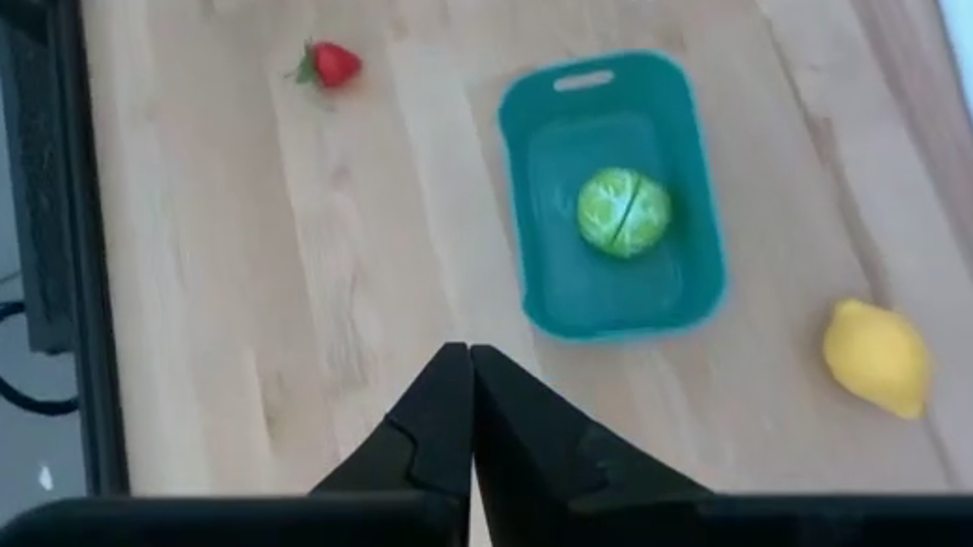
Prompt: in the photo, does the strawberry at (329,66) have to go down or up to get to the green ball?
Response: down

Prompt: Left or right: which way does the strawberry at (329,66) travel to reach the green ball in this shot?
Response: right

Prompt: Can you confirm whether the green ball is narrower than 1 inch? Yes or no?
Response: no

